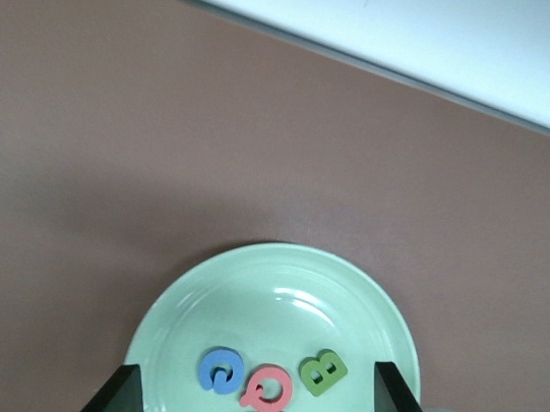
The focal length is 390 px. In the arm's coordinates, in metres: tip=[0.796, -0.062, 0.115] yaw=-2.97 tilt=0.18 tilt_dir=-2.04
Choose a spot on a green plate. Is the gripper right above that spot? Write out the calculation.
Green plate: at (271, 286)
Where the gripper would land: (250, 317)
Error right in the image ≈ 0.015 m
Error up in the image ≈ 0.021 m
Image right, in the arm's axes = (cos(yaw), sin(yaw)) = (cos(-2.97), sin(-2.97)) = (-0.985, -0.171)
Image up, in the arm's axes = (-sin(yaw), cos(yaw)) = (0.171, -0.985)
Move = error right × image right + error up × image up = 0.015 × (-0.985, -0.171) + 0.021 × (0.171, -0.985) = (-0.011, -0.023) m
New position = tip + move = (0.796, -0.062) + (-0.011, -0.023) = (0.785, -0.085) m
Distance to move = √((-0.011)² + (-0.023)²) = 0.025 m
Lined up (within 0.02 m)? 0.025 ≥ 0.02, so no
